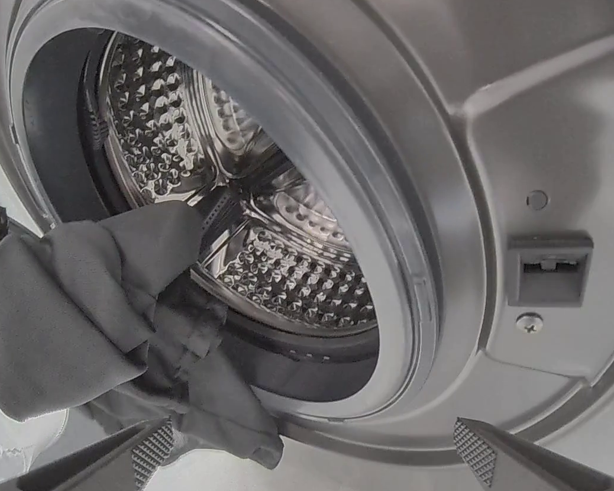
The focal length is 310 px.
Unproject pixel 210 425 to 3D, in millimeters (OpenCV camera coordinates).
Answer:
(-88, 162, 244)

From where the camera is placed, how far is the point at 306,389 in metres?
0.235

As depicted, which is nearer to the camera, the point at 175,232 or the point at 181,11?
the point at 181,11

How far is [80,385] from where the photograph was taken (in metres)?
0.127

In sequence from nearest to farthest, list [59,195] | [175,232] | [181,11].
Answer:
[181,11] < [175,232] < [59,195]

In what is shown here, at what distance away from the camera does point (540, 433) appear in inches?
3.99

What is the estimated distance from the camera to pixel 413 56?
0.189 ft

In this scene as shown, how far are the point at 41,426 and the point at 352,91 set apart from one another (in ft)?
1.632

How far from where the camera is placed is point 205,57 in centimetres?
7.2

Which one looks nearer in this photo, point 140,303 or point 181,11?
point 181,11

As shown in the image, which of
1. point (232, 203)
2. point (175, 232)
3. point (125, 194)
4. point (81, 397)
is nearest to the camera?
point (81, 397)

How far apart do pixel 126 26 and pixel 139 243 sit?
0.131 m

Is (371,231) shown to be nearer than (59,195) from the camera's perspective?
Yes

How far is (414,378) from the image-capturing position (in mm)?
120

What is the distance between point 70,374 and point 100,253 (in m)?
0.068

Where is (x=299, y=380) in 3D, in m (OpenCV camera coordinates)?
(-0.007, 0.118, 0.253)

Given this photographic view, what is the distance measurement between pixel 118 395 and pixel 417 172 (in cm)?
25.6

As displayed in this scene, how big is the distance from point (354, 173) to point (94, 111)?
0.245 meters

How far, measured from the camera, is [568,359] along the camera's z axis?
77 millimetres

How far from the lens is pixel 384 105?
0.220 ft

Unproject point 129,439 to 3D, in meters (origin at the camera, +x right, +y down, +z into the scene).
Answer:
(-0.051, 0.055, 0.069)

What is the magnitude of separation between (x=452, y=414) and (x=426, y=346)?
0.066m

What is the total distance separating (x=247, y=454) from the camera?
256 mm
